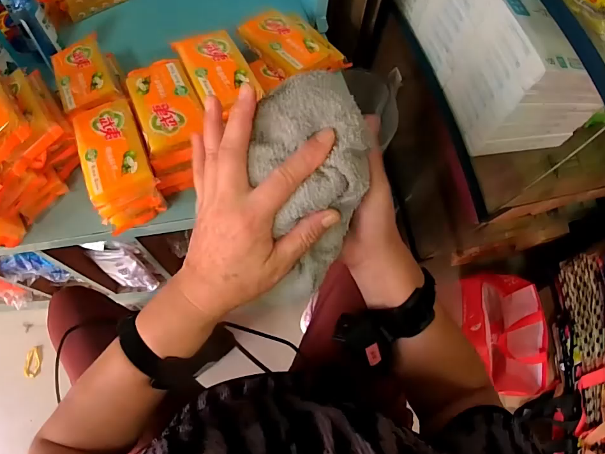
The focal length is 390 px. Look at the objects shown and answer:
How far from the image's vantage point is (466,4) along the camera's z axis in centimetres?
40.1

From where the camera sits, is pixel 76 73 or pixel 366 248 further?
pixel 76 73

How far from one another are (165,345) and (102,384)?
0.221 feet

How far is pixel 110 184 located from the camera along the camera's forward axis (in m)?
0.346

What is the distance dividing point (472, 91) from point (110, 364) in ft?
1.646

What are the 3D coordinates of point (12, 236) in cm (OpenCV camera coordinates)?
(-34.8, 1.4, 38.2)

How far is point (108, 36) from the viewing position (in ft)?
1.728

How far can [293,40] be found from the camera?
1.514 feet

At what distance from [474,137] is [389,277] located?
260mm

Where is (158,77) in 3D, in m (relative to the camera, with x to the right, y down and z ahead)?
(-0.152, -0.165, 0.388)

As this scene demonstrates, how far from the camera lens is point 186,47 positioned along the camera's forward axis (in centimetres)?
41.1

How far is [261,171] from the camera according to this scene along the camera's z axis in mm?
268

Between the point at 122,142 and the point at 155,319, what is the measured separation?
18.8cm

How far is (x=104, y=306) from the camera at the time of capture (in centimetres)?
57.6

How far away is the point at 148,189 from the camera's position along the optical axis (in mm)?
370

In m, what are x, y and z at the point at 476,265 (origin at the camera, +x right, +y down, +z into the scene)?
(0.543, 0.116, 1.124)

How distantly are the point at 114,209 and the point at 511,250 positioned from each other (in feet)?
3.215

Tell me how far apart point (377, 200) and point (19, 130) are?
0.339 m

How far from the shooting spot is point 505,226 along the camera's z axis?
2.537 ft
